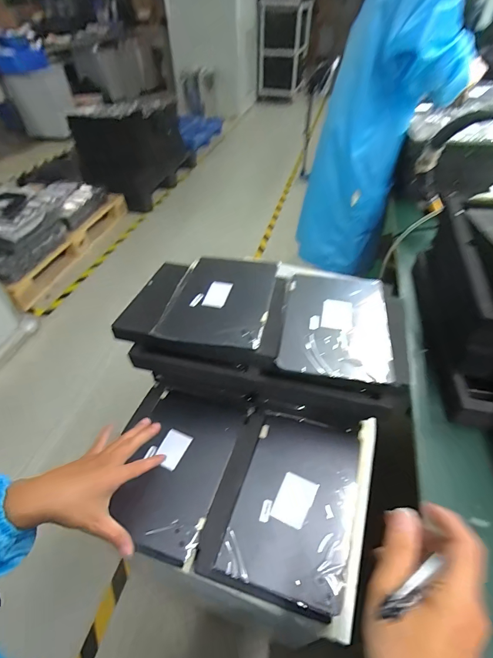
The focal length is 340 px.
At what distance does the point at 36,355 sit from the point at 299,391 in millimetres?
1426

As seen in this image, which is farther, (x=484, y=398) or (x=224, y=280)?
(x=224, y=280)

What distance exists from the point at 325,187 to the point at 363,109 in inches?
9.55

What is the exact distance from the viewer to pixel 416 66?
0.798 meters

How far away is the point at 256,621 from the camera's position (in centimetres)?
81.2

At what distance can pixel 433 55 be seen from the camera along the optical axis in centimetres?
77.2

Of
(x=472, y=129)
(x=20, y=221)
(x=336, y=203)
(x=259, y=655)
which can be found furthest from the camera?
(x=20, y=221)

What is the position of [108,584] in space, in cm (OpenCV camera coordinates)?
(-37.5, 69.5, 86.8)

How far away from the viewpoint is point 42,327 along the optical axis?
5.344 ft

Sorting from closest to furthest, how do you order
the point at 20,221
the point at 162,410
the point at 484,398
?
1. the point at 484,398
2. the point at 162,410
3. the point at 20,221

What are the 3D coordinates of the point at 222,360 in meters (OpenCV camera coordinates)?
(-0.038, 0.054, 0.553)

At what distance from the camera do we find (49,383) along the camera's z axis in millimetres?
1419

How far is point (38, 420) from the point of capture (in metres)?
1.319

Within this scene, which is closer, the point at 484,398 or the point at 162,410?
the point at 484,398

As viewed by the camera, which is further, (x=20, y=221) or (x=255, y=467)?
(x=20, y=221)

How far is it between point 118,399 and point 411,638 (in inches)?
52.70

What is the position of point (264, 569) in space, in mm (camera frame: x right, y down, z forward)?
(24, 320, 423)

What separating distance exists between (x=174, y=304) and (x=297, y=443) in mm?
319

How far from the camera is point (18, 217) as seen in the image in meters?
1.586

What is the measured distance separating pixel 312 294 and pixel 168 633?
941 millimetres

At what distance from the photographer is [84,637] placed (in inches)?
30.84

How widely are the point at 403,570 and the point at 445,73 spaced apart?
3.232 feet

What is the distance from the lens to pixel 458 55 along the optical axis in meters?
0.779
